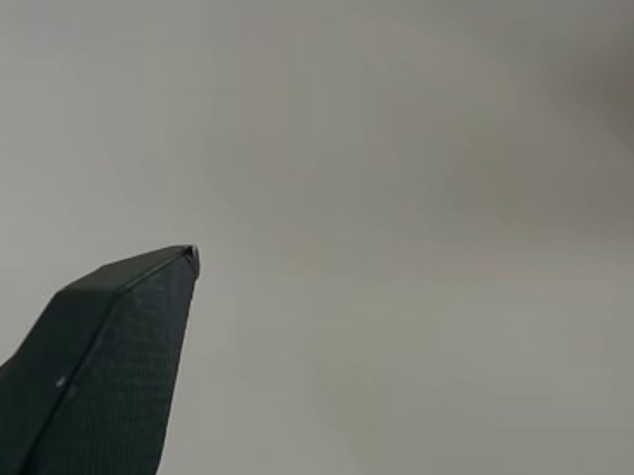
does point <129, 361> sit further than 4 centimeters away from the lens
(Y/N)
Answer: Y
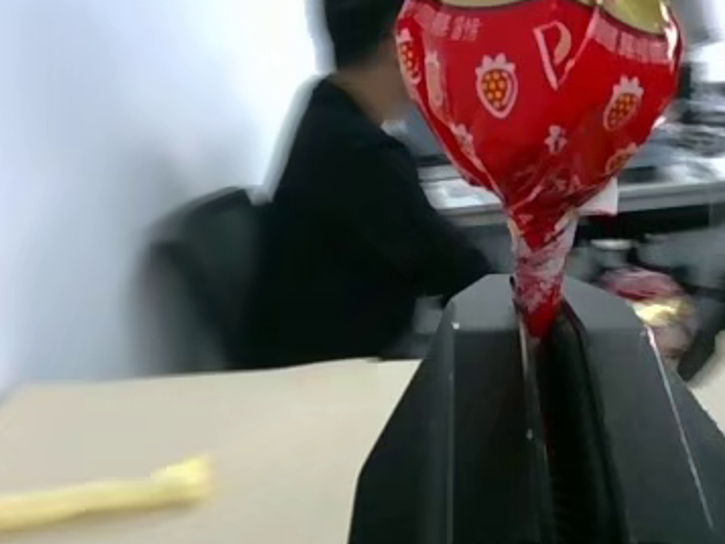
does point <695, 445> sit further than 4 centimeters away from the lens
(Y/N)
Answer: Y
